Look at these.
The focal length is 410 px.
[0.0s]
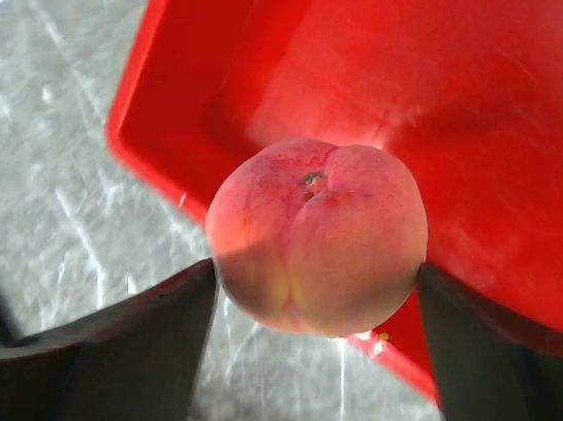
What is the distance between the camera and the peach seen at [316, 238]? 0.124 m
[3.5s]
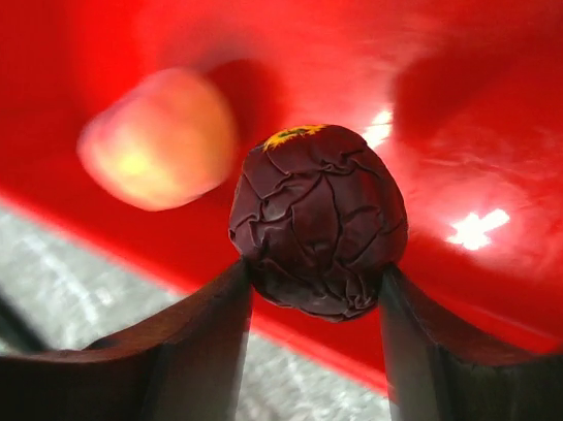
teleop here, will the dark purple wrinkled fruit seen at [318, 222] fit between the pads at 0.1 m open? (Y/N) Y
